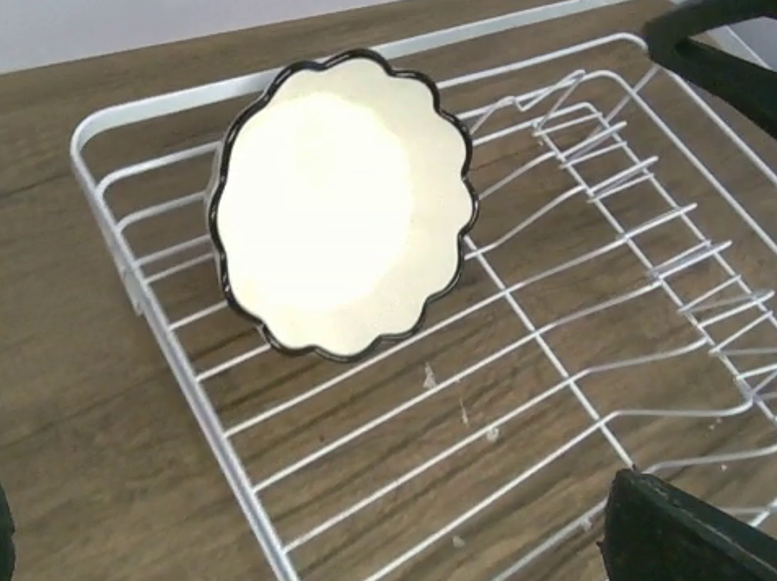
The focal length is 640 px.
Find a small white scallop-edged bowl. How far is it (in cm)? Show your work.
Pixel: (341, 200)
Opposite edges: (240, 313), (440, 105)
Apparent size = √((440 − 240)² + (313 − 105)²) = 289 px
Actual size ≈ 13.7 cm
Depth = focal length × actual size / apparent size = 640 × 13.7 / 289 = 30.3 cm
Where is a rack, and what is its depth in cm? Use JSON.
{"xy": [349, 461], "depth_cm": 32.8}
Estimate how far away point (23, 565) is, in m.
0.27
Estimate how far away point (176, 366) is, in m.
0.21
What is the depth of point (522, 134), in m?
0.48
